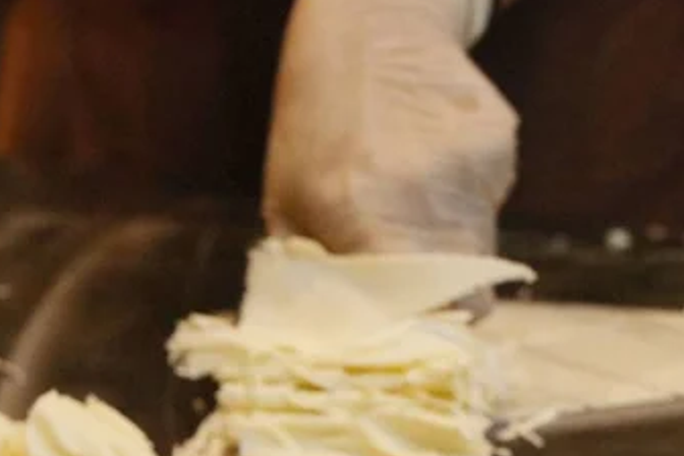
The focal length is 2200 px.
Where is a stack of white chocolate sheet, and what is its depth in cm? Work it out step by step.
Pixel: (345, 375)
Edges: (178, 448), (532, 277)
Span in the image = sqrt((532 - 178)^2 + (448 - 277)^2) = 393 px
Actual span: about 13.5 cm
Depth = focal length * actual span / span in the image = 2200 * 13.5 / 393 = 75.6 cm
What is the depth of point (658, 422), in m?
0.781
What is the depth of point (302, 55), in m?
0.868
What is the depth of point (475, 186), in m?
0.825
